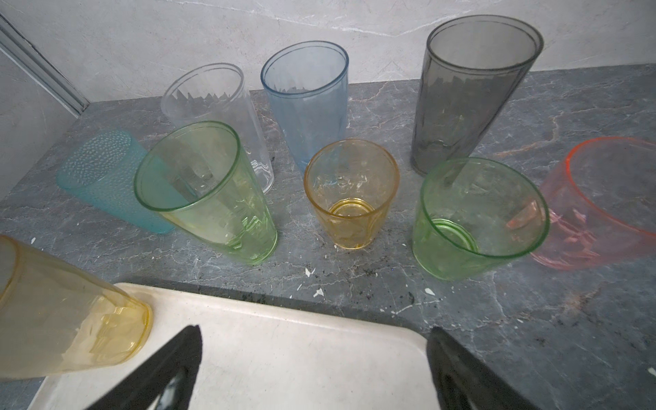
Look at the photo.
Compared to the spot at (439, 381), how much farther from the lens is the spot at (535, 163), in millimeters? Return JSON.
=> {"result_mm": 202}
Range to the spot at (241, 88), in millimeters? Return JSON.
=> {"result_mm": 217}
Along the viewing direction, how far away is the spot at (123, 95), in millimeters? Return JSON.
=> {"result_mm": 548}
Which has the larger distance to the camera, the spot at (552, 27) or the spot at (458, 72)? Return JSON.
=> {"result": "spot at (552, 27)"}
